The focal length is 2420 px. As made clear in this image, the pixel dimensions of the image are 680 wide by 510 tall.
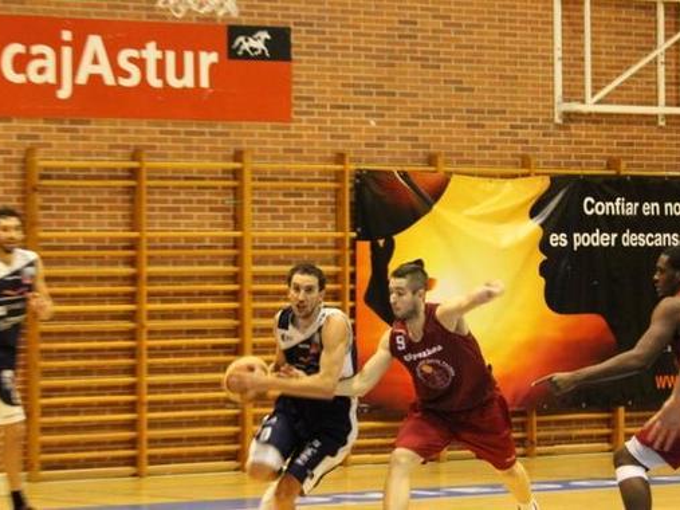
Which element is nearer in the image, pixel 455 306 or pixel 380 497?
pixel 455 306

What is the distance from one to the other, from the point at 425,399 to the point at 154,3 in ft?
25.7

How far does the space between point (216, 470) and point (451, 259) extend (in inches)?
118

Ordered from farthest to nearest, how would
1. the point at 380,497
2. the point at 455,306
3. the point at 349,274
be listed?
the point at 349,274
the point at 380,497
the point at 455,306

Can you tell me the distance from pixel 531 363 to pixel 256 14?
4.23 metres

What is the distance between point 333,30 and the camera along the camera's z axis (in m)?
21.4

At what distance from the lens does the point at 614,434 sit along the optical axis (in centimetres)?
2309

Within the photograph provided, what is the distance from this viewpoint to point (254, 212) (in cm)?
2088

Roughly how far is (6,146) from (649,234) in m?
6.71

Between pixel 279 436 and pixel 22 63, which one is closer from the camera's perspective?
pixel 279 436

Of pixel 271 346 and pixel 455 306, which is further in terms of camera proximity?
pixel 271 346

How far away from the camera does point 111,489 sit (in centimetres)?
1900

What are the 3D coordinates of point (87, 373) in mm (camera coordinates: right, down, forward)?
(-2075, 977, 19953)

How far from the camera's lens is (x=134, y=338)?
66.2ft

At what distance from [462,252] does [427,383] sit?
8710 mm

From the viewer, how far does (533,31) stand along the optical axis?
22.6m

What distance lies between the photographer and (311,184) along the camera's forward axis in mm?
21069

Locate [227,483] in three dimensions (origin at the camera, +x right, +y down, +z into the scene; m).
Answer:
(-0.90, 1.83, 19.37)

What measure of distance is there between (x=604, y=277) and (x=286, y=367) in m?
10.6

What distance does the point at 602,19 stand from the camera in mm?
23053

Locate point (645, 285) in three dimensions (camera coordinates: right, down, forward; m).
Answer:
(2.92, 0.29, 23.11)

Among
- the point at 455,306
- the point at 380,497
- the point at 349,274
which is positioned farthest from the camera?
the point at 349,274

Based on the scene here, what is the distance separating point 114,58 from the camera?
66.1ft
